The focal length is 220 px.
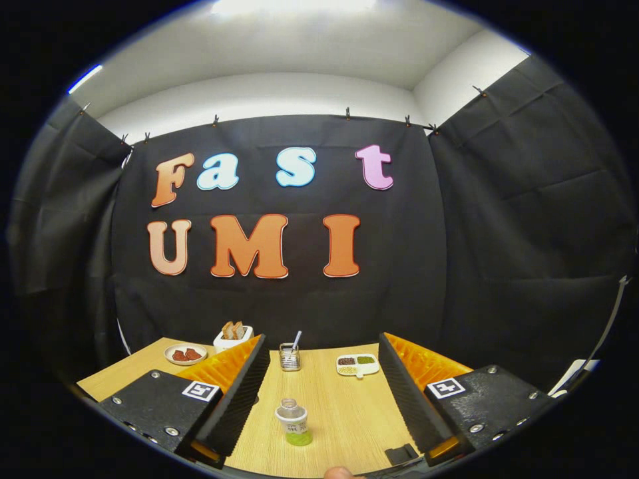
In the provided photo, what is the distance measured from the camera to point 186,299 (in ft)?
2.901

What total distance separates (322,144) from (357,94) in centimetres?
75.8

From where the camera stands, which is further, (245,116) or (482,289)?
(245,116)

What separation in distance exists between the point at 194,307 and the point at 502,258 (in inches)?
55.43

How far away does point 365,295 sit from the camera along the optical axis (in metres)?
0.918

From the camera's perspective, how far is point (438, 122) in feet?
3.616

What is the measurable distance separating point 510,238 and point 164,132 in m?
2.193

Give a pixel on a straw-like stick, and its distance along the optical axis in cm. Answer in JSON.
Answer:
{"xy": [297, 339], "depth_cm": 75.8}

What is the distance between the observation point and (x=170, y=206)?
0.952 m

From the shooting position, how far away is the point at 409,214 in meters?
0.986

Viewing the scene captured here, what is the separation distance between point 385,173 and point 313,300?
778 millimetres

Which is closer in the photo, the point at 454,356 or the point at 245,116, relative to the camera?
the point at 454,356

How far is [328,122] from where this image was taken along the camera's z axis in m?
1.062

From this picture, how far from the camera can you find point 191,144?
1.024 meters

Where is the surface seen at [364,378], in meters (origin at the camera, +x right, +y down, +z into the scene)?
(0.150, 0.539, 0.582)

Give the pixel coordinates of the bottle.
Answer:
[293, 422]

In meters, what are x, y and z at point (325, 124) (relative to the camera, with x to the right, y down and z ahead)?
(0.027, -0.734, 1.058)

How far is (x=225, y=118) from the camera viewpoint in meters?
1.150

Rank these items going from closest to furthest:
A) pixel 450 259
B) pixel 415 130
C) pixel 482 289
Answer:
pixel 482 289 < pixel 450 259 < pixel 415 130

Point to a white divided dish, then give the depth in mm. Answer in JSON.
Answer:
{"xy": [357, 364], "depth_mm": 677}
